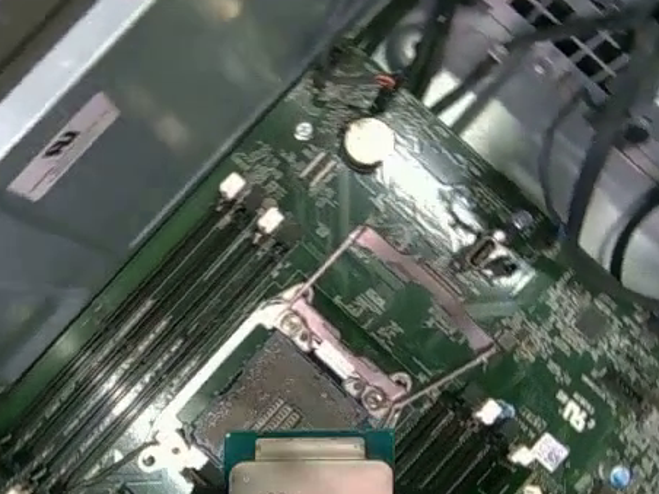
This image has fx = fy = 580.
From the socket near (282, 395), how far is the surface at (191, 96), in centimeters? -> My estimate is 12.5 centimeters.
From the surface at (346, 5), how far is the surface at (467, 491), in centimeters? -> My estimate is 20.2 centimeters.
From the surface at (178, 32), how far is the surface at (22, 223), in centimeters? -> My estimate is 6.1 centimeters.
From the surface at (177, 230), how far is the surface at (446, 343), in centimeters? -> My estimate is 12.4 centimeters.
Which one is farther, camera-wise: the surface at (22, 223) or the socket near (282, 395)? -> It's the socket near (282, 395).
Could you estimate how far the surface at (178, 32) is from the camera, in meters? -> Estimated at 0.127 meters.
